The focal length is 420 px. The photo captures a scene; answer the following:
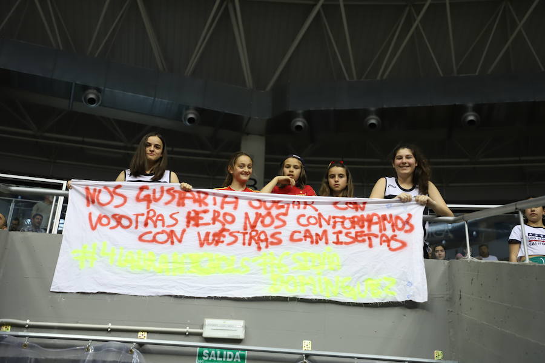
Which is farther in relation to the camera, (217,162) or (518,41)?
(217,162)

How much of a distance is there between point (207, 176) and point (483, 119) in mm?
13047

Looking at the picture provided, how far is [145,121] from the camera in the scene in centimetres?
1199

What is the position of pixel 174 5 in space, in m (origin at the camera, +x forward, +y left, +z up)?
(11.79, 2.75, 4.94)

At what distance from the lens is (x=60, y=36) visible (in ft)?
41.0

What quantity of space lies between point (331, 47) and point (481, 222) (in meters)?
9.66

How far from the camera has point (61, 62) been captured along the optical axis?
980 centimetres

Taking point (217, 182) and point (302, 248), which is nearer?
point (302, 248)

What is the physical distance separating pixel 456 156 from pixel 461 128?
816 cm

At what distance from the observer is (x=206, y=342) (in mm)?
3980

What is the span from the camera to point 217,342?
399cm

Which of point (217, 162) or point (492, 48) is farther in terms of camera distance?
point (217, 162)

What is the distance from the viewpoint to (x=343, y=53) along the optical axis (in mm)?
12938

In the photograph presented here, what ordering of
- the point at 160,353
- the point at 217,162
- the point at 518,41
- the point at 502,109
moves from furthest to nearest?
the point at 217,162 → the point at 518,41 → the point at 502,109 → the point at 160,353

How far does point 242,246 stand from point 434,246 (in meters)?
2.13

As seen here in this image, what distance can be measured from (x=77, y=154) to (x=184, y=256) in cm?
1742

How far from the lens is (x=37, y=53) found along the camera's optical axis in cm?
972

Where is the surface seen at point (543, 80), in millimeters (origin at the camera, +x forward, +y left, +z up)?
(9617, -6223, 2308)

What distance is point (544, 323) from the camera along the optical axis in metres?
2.87

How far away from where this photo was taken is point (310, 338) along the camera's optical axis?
4004 millimetres

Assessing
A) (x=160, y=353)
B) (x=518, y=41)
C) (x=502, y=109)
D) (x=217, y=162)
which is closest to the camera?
(x=160, y=353)

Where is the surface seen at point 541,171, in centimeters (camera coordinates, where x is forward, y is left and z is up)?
(1816, -1164, 42)

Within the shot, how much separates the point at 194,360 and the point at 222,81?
35.3ft
